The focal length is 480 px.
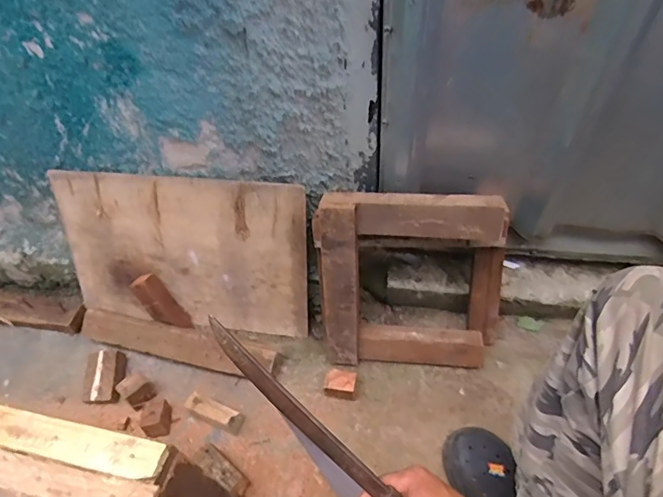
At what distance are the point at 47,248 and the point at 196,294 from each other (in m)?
0.355

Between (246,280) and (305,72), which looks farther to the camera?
(246,280)

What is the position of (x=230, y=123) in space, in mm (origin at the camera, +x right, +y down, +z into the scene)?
(-165, -205, 779)

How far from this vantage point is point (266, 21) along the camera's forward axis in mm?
628

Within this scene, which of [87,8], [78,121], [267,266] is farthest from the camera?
[267,266]

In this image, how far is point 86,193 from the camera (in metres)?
0.931

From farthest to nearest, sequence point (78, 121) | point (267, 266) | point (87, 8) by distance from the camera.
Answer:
point (267, 266)
point (78, 121)
point (87, 8)

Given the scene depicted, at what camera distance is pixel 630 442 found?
422mm

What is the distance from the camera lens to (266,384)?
0.456m

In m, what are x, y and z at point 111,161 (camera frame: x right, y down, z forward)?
(-0.409, -0.162, 0.884)

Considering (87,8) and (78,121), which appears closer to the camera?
(87,8)

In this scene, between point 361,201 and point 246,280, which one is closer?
point 361,201

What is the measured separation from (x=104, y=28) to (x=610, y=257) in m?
0.965

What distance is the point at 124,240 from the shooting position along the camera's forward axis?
0.969 metres

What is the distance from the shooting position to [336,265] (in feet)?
2.674

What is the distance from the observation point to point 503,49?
61.7 centimetres

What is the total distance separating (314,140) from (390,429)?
1.750ft

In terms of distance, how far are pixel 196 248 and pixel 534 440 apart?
26.70 inches

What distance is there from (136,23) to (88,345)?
2.180 ft

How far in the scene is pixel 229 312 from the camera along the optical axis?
100.9cm

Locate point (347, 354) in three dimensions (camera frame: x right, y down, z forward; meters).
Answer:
(0.031, 0.203, 0.911)

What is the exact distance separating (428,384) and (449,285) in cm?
19.9

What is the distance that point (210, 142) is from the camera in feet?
2.697
